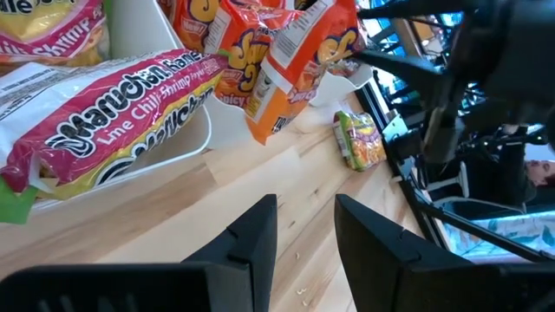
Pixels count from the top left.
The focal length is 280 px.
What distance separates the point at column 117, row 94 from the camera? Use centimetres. around 12.0 centimetres
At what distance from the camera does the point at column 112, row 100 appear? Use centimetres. around 11.8 centimetres
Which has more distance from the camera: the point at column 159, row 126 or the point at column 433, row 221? the point at column 433, row 221
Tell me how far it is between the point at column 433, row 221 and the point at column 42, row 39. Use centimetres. around 78.2 centimetres
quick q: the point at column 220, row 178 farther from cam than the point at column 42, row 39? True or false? true
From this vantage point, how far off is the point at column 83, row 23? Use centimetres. around 16.7 centimetres
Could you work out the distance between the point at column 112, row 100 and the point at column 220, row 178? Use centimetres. around 17.4 centimetres
